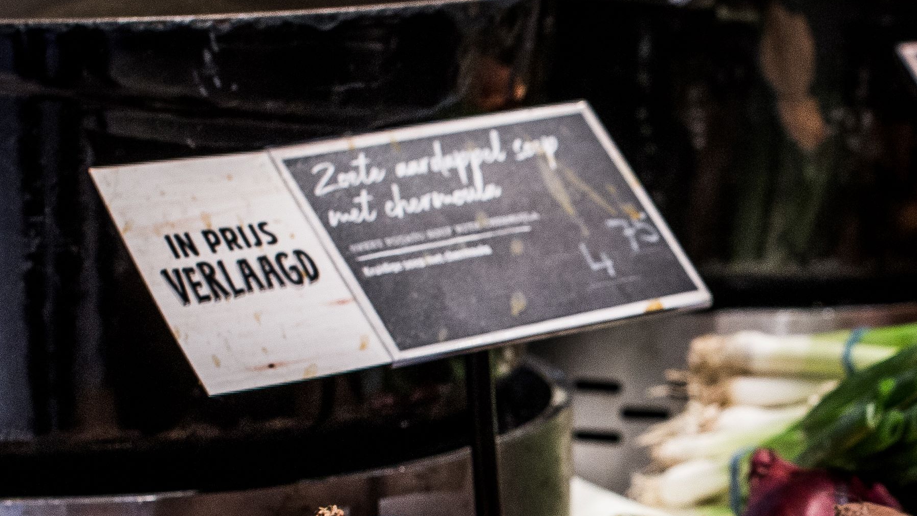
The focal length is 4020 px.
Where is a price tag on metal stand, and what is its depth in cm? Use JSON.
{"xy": [397, 257], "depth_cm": 141.2}
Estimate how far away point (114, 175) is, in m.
1.370
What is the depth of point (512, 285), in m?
1.427
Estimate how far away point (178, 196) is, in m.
1.380
